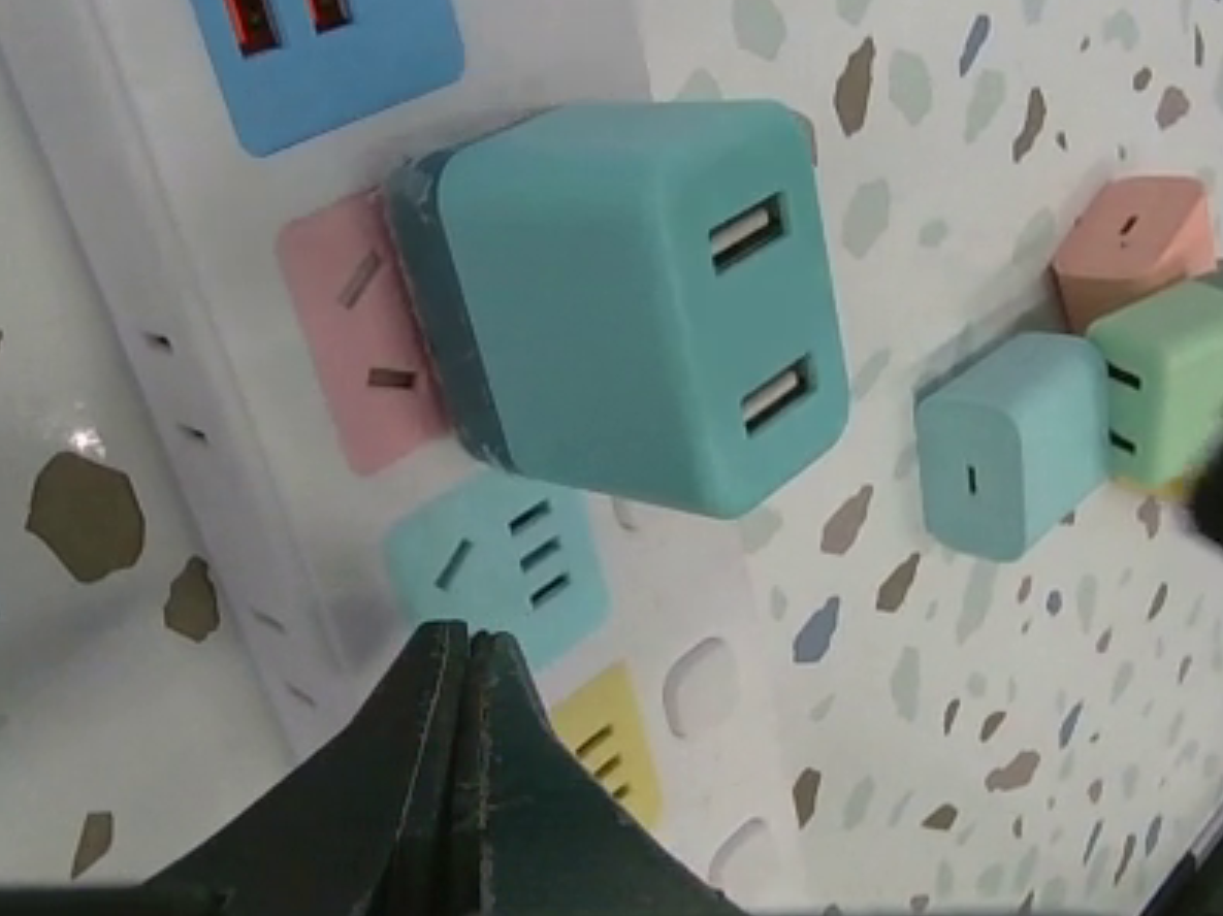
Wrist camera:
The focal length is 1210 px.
Toward the yellow plug at pixel (599, 725), does the teal plug at pixel (614, 261) need to move up or down in the image?

Down.

Against the teal plug at pixel (614, 261) as a reference, what is the depth of the yellow plug at pixel (599, 725) relative to the camera? Answer farther or closer.

Farther.

The teal plug at pixel (614, 261) narrower than 20mm? Reply YES or NO.

NO.

